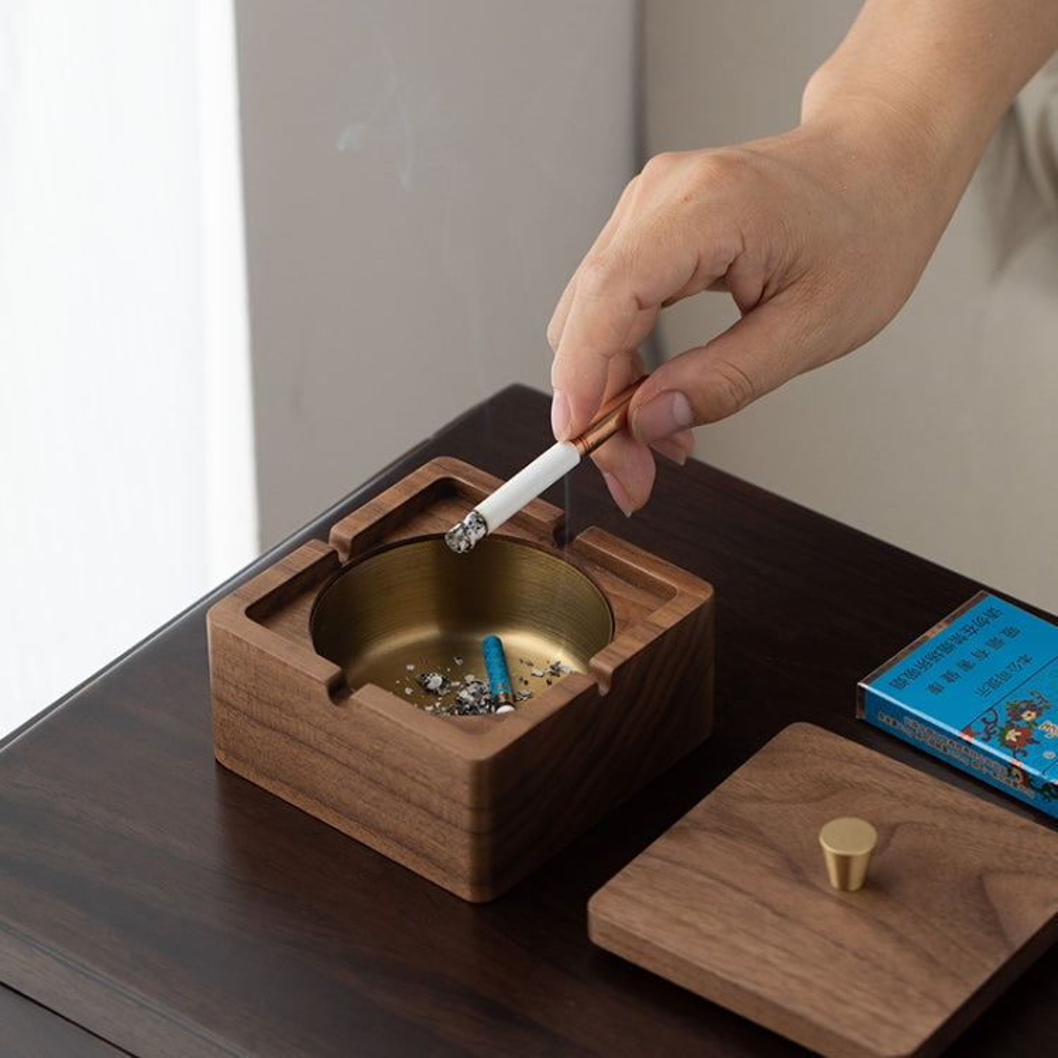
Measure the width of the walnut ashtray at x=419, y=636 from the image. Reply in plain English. It measures about 11.9 centimeters.
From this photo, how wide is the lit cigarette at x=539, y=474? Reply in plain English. roughly 0.8 centimeters
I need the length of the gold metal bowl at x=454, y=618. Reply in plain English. My estimate is 8.6 centimeters.
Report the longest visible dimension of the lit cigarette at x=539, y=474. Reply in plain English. I'd guess 7.1 centimeters.
